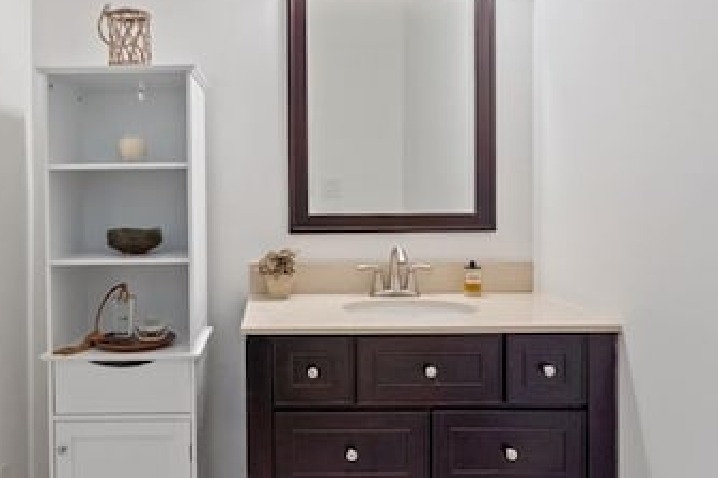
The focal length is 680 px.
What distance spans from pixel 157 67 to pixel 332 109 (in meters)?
0.67

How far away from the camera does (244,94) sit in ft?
7.25

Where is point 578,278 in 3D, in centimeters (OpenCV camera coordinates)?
(61, 11, 203)

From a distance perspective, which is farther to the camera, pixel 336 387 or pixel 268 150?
pixel 268 150

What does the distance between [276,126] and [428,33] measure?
0.60 m

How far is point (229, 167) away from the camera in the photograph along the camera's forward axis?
2.22m

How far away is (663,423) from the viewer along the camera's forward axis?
160cm

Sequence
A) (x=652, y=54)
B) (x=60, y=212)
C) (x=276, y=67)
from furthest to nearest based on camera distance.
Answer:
(x=276, y=67) → (x=60, y=212) → (x=652, y=54)

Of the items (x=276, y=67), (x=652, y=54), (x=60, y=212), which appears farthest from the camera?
(x=276, y=67)

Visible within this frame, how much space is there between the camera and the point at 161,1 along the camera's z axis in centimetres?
215

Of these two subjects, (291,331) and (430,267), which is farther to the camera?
(430,267)

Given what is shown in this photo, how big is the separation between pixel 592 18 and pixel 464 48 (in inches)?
19.4

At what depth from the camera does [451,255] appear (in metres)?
2.33

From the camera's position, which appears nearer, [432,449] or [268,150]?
[432,449]

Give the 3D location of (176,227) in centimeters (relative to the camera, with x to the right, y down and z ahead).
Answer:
(-61, -4, 217)

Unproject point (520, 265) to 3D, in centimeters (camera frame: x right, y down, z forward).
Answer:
(52, 8, 234)

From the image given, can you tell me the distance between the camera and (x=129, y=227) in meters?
2.14

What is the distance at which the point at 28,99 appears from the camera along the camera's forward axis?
6.88 feet

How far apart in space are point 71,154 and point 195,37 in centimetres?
58

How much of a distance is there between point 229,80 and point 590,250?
1.22 metres

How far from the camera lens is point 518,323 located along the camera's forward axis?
1757mm

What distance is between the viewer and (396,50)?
7.43 feet

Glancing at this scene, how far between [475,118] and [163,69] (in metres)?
1.06
